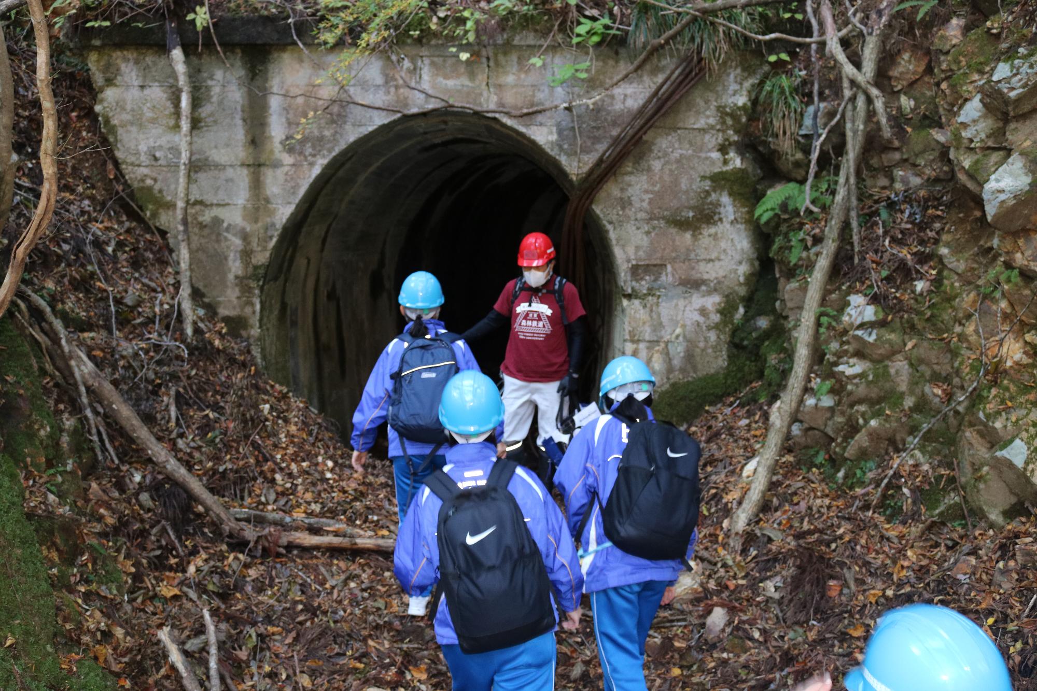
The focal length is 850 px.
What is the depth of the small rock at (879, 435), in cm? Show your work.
Opposite edges: (844, 456), (905, 427)
Physical size ≈ 41.3 cm
Apparent size = √((905 - 844)² + (456 - 427)²) = 68 px
Depth = focal length · physical size / apparent size = 850 · 41.3 / 68 = 516.2 cm
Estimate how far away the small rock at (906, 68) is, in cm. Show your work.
Opposite edges: (918, 47), (894, 90)
Physical size ≈ 33.7 cm
Apparent size = √((918 - 894)² + (90 - 47)²) = 49 px
Depth = focal length · physical size / apparent size = 850 · 33.7 / 49 = 584.6 cm
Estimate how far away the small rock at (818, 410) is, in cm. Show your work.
Opposite edges: (828, 393), (815, 428)
Physical size ≈ 24.8 cm
Apparent size = √((828 - 815)² + (428 - 393)²) = 37 px
Depth = focal length · physical size / apparent size = 850 · 24.8 / 37 = 569.7 cm
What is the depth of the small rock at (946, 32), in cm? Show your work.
Opposite edges: (930, 47), (966, 19)
Physical size ≈ 28.7 cm
Apparent size = √((966 - 930)² + (47 - 19)²) = 46 px
Depth = focal length · physical size / apparent size = 850 · 28.7 / 46 = 530.3 cm
